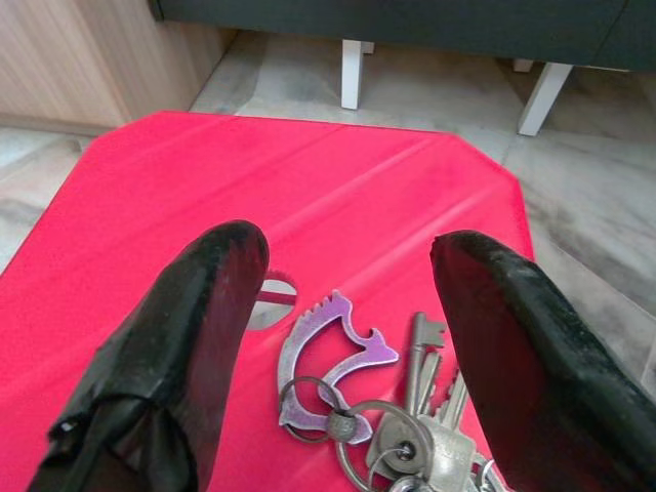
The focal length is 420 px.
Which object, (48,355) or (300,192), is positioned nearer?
(48,355)

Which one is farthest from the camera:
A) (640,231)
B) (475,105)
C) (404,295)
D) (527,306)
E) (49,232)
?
(475,105)

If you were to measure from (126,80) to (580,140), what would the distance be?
93.7cm

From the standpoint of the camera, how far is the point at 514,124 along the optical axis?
0.92 metres

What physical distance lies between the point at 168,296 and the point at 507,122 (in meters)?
1.01

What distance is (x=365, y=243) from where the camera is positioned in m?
0.21

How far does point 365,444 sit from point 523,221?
0.14m

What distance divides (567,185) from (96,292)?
88.6cm

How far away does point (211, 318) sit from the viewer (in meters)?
0.07

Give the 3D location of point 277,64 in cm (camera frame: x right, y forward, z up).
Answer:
(-11.7, 106.1, 46.3)

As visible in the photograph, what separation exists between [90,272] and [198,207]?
6.2cm

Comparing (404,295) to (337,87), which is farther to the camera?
(337,87)

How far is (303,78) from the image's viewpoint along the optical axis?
102.3cm

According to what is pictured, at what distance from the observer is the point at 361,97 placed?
97.3 centimetres

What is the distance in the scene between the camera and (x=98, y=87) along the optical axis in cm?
72.1

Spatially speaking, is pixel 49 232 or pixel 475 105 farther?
pixel 475 105

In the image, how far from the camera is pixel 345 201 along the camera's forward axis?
0.23 metres

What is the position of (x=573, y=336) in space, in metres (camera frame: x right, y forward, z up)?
(0.036, 0.058, -0.013)

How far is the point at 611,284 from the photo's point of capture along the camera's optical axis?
2.285 feet

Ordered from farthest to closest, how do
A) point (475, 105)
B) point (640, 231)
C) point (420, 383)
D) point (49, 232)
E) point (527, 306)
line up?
point (475, 105) → point (640, 231) → point (49, 232) → point (420, 383) → point (527, 306)

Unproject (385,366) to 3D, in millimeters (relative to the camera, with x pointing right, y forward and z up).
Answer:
(27, 175, -53)

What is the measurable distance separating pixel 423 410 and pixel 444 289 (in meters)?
0.09

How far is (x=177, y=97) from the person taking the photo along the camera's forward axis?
2.935ft
